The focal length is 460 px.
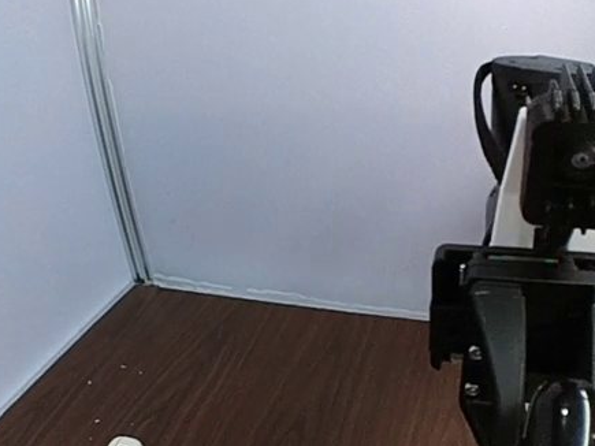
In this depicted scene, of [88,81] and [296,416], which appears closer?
[296,416]

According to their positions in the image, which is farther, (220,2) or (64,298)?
(64,298)

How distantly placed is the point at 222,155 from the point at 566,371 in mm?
666

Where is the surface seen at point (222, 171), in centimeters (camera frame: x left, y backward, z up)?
(12.7, -77.4, 8.8)

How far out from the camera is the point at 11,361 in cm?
60.3

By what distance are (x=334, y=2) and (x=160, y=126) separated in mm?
369

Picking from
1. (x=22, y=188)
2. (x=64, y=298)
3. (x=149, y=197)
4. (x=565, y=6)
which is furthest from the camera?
(x=149, y=197)

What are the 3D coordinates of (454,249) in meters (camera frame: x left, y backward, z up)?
(-0.066, -0.186, -0.010)

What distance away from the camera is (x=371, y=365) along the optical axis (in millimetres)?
608

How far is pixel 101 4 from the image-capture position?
714mm

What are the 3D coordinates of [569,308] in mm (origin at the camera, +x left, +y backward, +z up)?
(-105, -153, -30)

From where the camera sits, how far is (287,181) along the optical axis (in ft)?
2.43

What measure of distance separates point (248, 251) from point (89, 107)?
398mm

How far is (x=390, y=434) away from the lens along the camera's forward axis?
1.623 ft

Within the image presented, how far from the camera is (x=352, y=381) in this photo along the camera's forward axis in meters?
0.59

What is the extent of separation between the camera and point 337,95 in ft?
2.16

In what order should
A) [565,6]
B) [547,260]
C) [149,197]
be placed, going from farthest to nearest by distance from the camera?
[149,197]
[565,6]
[547,260]

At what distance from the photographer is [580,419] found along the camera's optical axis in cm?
9.9

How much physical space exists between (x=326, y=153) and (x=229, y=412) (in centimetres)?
40.1

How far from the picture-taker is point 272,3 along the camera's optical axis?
63.0cm

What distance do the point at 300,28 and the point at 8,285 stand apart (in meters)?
0.58

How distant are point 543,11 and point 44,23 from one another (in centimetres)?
75.6

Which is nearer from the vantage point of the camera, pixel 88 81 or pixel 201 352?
pixel 201 352
